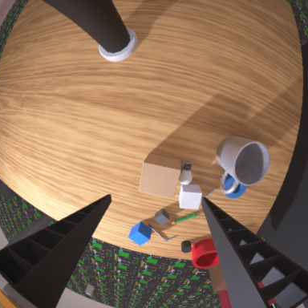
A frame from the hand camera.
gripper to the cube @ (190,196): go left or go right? right
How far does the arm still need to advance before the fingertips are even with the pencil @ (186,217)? 16.4 cm
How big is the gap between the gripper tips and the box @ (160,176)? 10.3 cm
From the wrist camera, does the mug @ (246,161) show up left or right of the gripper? right
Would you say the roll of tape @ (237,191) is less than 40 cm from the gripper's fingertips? yes
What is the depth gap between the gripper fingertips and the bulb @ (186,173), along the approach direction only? 14.5 cm
